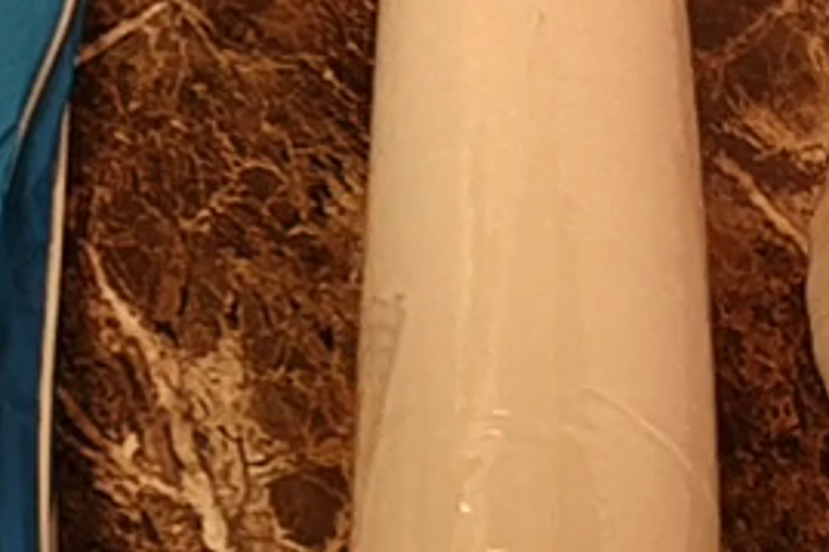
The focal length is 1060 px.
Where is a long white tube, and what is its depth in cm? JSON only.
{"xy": [534, 498], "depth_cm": 16.2}
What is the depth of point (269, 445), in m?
0.217
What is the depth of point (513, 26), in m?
0.181
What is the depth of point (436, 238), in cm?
17.6
